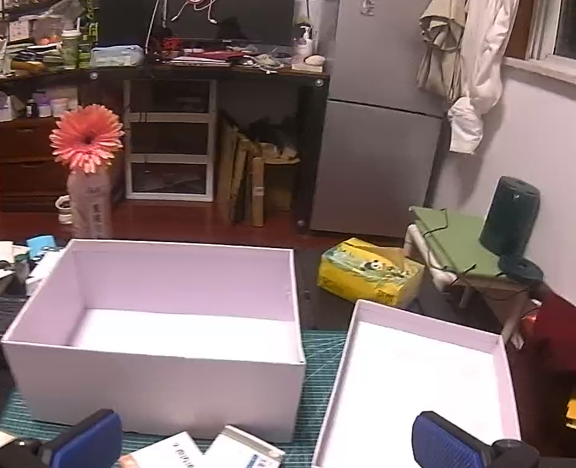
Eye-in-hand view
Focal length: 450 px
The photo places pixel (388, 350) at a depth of 57 cm.
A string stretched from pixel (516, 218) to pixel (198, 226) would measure 136 cm.
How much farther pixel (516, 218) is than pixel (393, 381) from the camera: 71 cm.
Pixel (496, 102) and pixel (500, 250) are 58 cm apart.
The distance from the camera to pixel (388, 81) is 172 cm.
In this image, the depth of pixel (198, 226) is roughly 204 cm.
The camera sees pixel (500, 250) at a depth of 129 cm.
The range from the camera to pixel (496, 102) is 148 cm.
